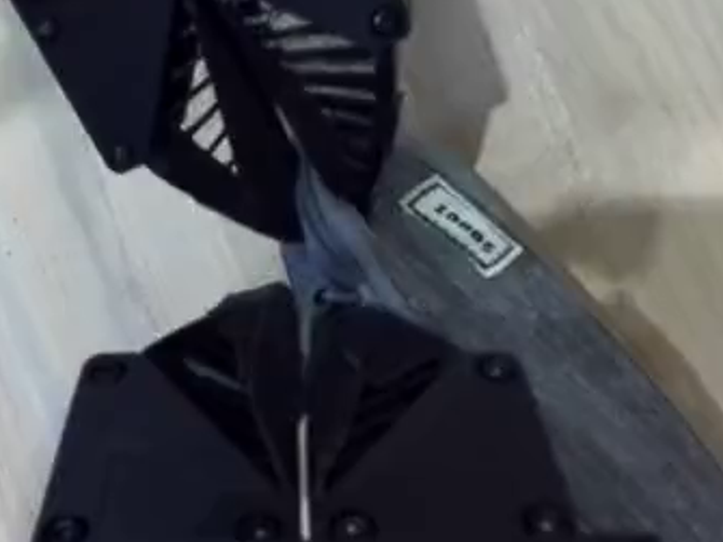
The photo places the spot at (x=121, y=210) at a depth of 33.0 cm.
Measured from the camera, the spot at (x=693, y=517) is 22.2 cm away.
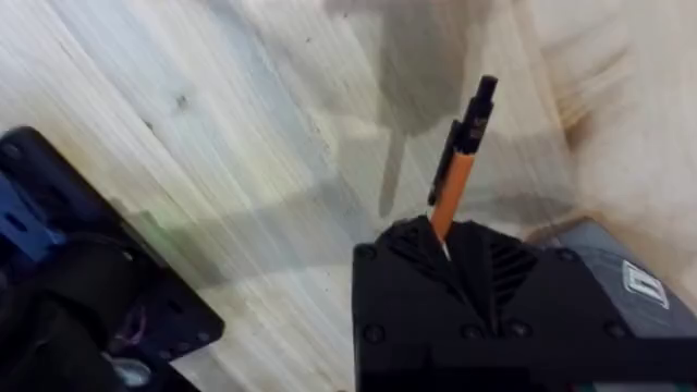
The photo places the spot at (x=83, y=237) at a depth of 26.2 cm.
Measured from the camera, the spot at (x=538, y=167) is 26.7 cm away.
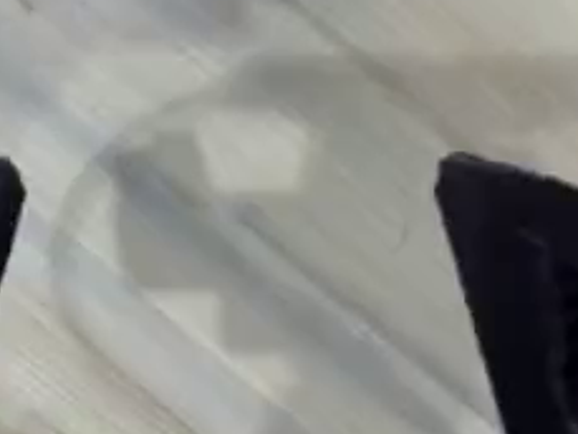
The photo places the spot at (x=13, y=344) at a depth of 43.6 cm.
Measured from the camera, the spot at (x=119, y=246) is 42.9 cm away.
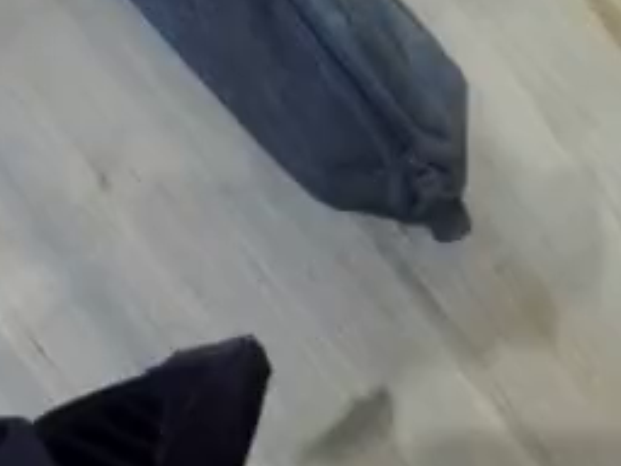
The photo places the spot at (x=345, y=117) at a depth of 31.3 cm.
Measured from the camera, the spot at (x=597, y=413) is 35.3 cm away.
